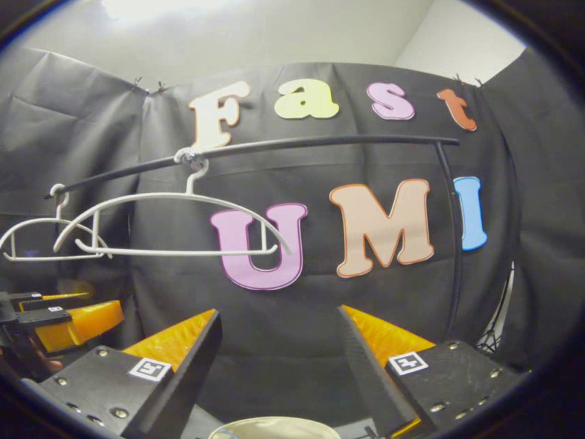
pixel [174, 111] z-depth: 29.8 inches
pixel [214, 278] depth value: 25.8 inches
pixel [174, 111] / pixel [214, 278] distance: 31.3 inches
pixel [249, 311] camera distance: 25.0 inches
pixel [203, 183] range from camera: 27.5 inches
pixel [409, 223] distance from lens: 25.2 inches
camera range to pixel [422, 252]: 24.9 inches
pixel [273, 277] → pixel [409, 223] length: 18.5 inches
